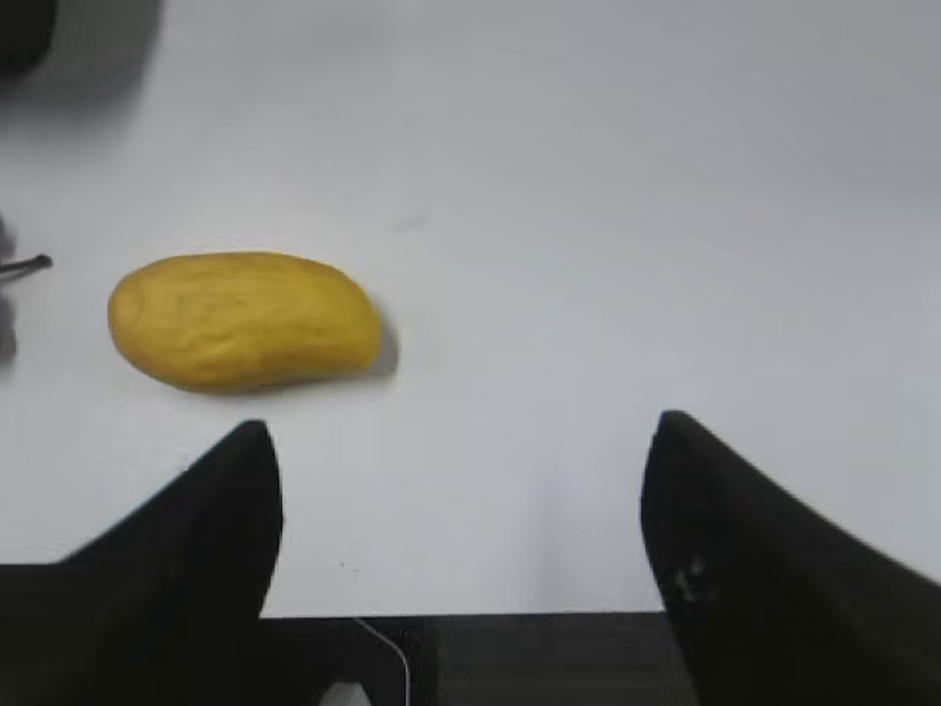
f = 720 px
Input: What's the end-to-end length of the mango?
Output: 12.1 cm
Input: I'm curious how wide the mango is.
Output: 6.7 cm
